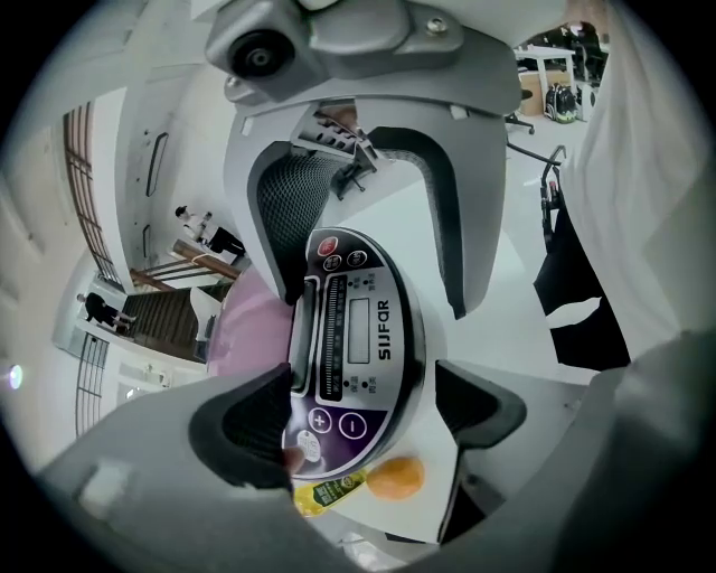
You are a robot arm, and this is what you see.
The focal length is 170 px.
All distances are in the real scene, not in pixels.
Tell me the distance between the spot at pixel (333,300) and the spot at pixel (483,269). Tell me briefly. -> The distance is about 9.3 cm.
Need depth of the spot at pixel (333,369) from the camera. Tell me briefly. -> About 9.2 cm from the camera.
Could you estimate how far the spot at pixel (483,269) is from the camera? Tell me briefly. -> About 7.8 cm.
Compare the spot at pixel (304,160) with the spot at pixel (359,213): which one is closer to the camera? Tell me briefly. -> The spot at pixel (304,160), it seems.
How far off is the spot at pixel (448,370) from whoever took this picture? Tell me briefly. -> It's roughly 7.0 cm from the lens.
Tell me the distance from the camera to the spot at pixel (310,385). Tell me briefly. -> About 9.2 cm.
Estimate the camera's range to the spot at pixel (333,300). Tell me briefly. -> 11.4 cm, roughly.
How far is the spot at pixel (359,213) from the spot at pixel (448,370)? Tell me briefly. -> Estimated: 51.8 cm.
